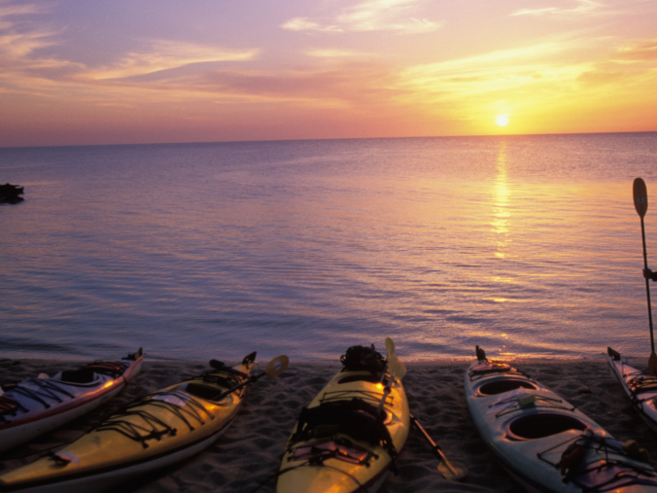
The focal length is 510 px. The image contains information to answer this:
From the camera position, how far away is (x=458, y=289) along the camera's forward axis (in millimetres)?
10975

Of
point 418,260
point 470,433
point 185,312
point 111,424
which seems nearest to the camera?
point 111,424

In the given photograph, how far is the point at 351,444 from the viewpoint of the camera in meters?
3.90

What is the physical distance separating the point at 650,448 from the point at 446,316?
493 centimetres

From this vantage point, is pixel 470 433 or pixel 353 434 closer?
pixel 353 434

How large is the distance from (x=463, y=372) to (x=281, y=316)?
4.12 metres

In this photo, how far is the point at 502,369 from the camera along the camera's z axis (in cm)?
572

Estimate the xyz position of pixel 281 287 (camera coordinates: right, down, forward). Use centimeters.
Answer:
(-108, 94, 1174)

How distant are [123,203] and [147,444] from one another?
1020 inches

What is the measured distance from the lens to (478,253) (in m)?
14.1

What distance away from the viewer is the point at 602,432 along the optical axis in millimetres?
4025

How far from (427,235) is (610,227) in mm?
6272

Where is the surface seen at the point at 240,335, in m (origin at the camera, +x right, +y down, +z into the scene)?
(-1.55, 1.58, 9.01)

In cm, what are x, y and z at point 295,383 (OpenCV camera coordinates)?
(-41, 174, 646)

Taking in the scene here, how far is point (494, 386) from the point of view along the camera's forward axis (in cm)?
535

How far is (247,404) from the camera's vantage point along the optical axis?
19.1 feet

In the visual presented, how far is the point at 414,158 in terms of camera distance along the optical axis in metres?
70.4

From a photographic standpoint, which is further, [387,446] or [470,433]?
[470,433]

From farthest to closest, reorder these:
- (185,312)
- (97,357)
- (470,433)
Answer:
1. (185,312)
2. (97,357)
3. (470,433)

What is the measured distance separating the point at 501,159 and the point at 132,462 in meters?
65.9

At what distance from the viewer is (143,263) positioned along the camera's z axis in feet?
46.7

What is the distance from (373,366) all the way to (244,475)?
74.9 inches

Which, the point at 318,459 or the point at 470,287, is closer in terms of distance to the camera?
the point at 318,459
